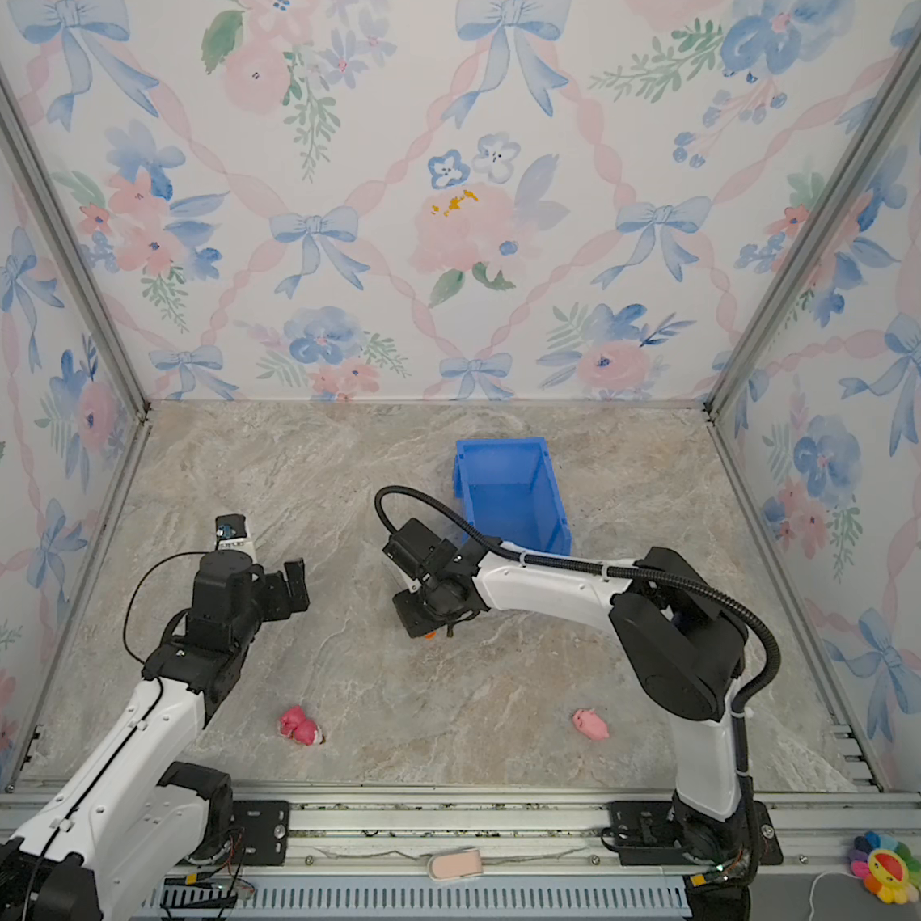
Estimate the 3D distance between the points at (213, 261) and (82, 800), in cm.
82.5
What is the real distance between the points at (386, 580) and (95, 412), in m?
0.619
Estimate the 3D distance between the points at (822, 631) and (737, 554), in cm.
16.6
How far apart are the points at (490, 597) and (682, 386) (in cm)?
81.3
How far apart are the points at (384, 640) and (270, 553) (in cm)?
24.6
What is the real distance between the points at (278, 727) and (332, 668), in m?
0.115
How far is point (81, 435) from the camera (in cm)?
105.6
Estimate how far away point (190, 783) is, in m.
0.657
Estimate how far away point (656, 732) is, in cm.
83.6
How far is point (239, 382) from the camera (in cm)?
122.6
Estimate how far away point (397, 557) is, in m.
0.769
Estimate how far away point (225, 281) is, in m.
1.047
